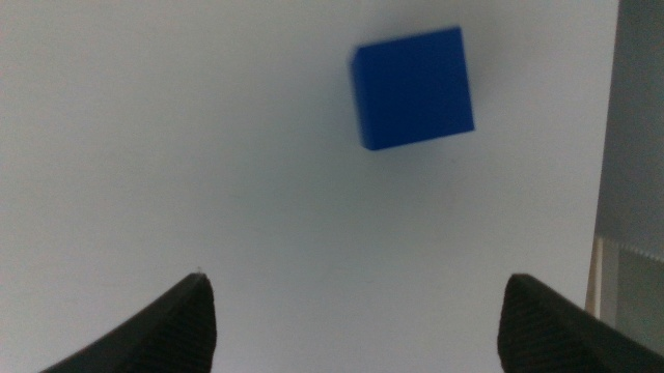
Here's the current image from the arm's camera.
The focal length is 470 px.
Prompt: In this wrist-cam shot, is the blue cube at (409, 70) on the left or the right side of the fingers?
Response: Right

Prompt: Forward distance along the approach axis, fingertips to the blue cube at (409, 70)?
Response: 10.4 cm

